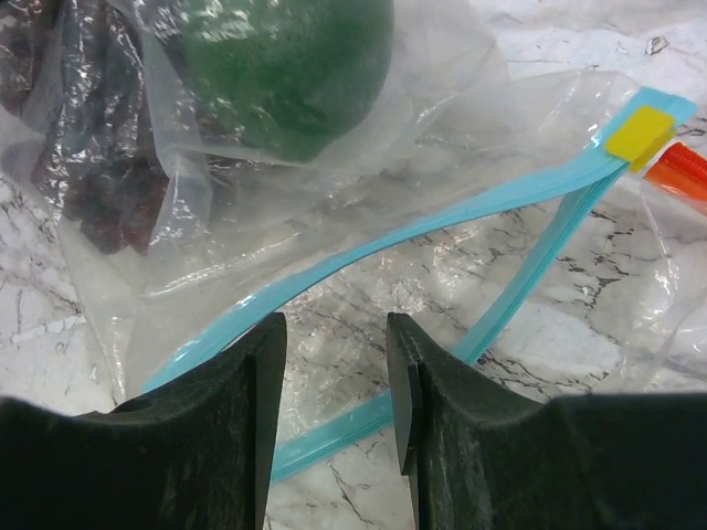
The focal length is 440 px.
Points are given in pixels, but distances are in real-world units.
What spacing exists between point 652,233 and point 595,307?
1.38 inches

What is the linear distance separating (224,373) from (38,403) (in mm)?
220

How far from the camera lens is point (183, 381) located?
8.8 cm

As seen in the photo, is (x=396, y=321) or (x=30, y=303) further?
(x=30, y=303)

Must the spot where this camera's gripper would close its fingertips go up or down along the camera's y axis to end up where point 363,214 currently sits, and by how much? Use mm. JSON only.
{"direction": "up", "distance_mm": 42}

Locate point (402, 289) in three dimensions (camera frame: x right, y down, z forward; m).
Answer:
(0.020, 0.010, 0.189)

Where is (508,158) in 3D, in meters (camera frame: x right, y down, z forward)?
(0.065, -0.046, 0.184)

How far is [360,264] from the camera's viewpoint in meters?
0.197

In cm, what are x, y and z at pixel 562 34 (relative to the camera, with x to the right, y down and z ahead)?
(9.0, -10.1, 18.6)

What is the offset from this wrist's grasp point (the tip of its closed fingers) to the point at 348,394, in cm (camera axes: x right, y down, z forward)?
(0.4, 3.7, 3.9)

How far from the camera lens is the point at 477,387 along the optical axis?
8.3 cm

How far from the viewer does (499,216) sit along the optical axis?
0.596ft

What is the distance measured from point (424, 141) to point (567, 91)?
6.2cm

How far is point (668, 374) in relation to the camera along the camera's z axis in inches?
6.04

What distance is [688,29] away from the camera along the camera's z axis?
0.171m

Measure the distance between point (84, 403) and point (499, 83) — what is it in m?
0.264

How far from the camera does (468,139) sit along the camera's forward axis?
0.191m

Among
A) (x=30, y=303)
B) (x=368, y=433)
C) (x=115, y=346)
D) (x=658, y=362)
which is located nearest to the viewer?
(x=658, y=362)

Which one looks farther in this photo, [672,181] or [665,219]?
[665,219]

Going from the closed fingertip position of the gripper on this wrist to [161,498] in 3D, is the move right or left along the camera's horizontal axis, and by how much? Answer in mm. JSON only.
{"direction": "left", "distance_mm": 19}

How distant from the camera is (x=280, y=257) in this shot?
0.683ft

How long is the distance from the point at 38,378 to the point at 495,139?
0.901ft

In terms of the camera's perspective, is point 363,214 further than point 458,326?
Yes

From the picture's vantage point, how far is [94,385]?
0.231m

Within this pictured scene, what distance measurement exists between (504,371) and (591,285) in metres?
0.047

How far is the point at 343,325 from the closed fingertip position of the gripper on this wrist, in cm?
4.6

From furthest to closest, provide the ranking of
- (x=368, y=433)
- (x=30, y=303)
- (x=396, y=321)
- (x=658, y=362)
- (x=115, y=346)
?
1. (x=30, y=303)
2. (x=115, y=346)
3. (x=368, y=433)
4. (x=658, y=362)
5. (x=396, y=321)
